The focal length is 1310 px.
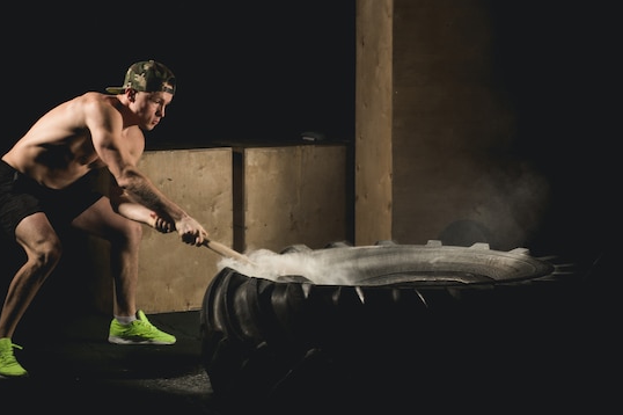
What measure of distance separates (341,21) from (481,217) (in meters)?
2.23

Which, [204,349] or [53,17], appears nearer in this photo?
[204,349]

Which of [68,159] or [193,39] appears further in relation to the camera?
[193,39]

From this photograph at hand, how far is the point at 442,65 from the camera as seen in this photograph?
6564 millimetres

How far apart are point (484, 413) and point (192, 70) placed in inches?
170

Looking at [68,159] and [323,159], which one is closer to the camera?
[68,159]

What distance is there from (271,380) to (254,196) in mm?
2626

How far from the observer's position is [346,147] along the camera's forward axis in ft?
23.8

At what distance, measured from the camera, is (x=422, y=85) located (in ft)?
21.5

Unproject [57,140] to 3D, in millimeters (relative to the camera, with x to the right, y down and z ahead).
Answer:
(-1150, -301, 5904)

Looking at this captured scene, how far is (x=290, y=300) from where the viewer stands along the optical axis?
4481 millimetres

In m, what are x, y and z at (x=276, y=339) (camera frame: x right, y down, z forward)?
(-0.12, 0.46, 4.54)

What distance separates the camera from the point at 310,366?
4.42 meters

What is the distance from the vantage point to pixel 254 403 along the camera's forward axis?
4.62 metres

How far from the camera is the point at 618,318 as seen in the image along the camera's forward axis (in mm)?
4537

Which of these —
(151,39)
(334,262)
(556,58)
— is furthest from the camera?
(151,39)

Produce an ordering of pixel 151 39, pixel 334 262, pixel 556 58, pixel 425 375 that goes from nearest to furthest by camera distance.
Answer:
pixel 425 375 → pixel 334 262 → pixel 556 58 → pixel 151 39

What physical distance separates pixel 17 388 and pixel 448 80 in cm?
262

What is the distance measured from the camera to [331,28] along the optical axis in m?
8.44

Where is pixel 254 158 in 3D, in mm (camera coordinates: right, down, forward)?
(-309, -265, 7047)

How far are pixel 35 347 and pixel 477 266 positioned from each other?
2.22 meters

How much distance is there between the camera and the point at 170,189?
271 inches

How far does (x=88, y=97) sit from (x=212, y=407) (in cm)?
158
